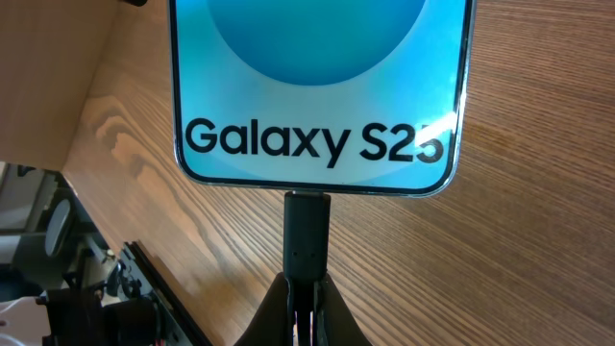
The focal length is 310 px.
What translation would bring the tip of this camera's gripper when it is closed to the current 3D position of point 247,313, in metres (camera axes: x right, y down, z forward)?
(-0.067, 0.133, 0.274)

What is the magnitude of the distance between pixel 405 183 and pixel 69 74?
83.7 cm

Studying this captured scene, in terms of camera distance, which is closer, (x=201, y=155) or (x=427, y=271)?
(x=201, y=155)

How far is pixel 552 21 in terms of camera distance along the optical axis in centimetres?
23.7

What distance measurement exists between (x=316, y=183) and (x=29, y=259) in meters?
2.703

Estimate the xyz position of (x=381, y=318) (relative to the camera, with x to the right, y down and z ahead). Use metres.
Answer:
(0.070, 0.132, 0.280)

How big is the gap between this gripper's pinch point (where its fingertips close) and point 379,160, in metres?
0.046

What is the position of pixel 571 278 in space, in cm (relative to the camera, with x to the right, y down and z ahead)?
(18.4, 7.3, 21.2)

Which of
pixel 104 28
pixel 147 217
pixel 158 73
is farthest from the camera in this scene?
pixel 104 28

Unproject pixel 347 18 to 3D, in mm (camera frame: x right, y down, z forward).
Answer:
(10, -34, 70)

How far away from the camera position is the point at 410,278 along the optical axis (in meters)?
0.271

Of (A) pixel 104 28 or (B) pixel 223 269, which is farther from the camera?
(A) pixel 104 28

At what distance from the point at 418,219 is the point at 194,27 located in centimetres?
24.8

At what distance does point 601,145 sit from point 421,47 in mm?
229

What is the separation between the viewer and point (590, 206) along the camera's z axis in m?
0.212

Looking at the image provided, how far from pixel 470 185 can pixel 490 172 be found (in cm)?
1.8

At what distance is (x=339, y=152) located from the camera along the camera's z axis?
0.076 metres

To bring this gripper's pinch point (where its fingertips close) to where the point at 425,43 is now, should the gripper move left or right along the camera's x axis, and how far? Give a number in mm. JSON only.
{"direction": "right", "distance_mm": 27}

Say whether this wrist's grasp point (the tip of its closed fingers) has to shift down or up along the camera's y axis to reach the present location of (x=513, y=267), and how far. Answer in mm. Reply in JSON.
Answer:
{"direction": "down", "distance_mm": 37}

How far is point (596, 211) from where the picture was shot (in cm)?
21.0

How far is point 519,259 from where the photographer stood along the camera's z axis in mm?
230

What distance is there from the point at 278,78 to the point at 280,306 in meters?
0.053

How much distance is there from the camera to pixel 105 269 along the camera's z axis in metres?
2.065

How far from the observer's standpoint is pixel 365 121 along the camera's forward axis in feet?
0.242

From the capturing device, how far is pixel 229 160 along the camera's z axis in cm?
7.9

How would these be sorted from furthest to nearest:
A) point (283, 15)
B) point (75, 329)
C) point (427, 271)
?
point (75, 329) > point (427, 271) > point (283, 15)

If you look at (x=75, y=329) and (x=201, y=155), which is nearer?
(x=201, y=155)
